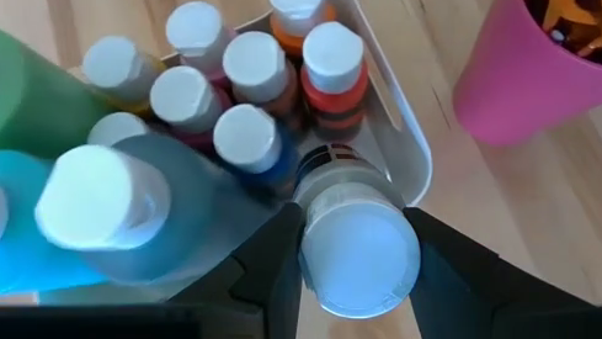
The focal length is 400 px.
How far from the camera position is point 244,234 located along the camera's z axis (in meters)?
0.166

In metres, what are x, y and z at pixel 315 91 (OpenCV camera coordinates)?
(0.007, -0.038, 0.192)

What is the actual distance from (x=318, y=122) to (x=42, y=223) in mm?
148

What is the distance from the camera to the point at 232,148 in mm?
169

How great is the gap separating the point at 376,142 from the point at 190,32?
0.136 meters

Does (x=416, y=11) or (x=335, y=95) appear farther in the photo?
(x=416, y=11)

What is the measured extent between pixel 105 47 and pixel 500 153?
0.237 m

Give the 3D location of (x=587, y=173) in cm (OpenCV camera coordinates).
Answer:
(18.3, 0.2, 24.6)

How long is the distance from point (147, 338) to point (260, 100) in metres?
0.156

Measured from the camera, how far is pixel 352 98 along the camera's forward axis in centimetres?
19.3

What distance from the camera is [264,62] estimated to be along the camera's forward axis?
0.175m

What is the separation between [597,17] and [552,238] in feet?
0.557

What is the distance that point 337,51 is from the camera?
0.572ft

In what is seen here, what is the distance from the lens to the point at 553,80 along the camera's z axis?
154 mm

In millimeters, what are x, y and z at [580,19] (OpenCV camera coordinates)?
(83, -45, 112)

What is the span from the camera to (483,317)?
6.3cm

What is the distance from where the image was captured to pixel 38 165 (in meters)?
0.139

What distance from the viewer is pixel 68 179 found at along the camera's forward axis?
0.107 metres

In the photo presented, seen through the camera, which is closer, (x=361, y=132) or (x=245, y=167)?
(x=245, y=167)

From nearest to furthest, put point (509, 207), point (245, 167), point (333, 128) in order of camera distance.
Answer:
point (245, 167)
point (333, 128)
point (509, 207)

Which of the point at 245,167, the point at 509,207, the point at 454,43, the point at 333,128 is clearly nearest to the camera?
the point at 245,167

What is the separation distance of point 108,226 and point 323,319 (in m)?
0.177

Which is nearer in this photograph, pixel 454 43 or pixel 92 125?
pixel 92 125
